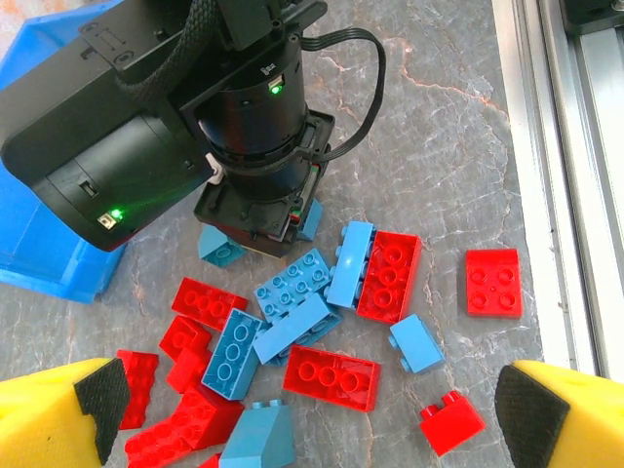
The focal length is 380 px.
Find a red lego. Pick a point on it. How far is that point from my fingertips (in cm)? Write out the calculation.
Where the fingertips would meet: pixel (312, 376), depth ≈ 9.4 cm
Red lego: pixel (336, 379), depth ≈ 26.0 cm
Ahead = object depth − fingertip depth = 26.0 − 9.4 = 16.6 cm
Right of the fingertips ≈ 1.9 cm
Down from the fingertips ≈ 6.4 cm
Distance = √(ahead² + right² + down²) = √(16.6² + 1.9² + 6.4²) = 17.9 cm
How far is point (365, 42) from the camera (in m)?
0.386
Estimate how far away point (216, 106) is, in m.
0.164
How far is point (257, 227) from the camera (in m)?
0.245
